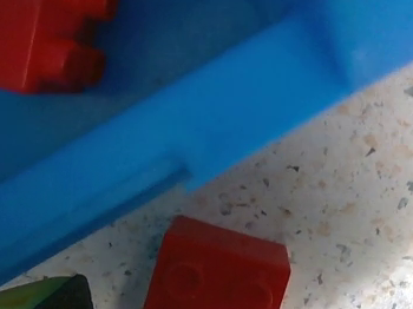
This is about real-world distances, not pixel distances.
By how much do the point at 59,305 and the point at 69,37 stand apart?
59mm

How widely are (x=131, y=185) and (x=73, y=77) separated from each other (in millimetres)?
44

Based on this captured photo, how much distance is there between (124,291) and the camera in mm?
134

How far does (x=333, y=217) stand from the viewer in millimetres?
125

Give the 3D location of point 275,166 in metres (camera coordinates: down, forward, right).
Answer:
(0.003, 0.125, 0.019)

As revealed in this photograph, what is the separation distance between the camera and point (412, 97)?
0.12 metres

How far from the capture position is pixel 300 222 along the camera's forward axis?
126 mm

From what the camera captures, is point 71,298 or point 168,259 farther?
point 168,259

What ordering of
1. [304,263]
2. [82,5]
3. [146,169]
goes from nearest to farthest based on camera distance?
[146,169] < [82,5] < [304,263]

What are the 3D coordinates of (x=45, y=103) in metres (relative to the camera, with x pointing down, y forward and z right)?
(-0.014, 0.129, -0.043)

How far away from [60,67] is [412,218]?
98 mm

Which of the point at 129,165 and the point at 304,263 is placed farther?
the point at 304,263

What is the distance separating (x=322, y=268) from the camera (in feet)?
0.42

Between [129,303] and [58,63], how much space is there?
0.07 metres

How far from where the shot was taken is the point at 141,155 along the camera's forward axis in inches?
3.04

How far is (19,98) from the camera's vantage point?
13.0 centimetres

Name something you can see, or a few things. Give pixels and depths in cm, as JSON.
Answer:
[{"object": "tray", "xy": [238, 123], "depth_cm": 7.5}]

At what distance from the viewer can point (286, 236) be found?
0.417 ft
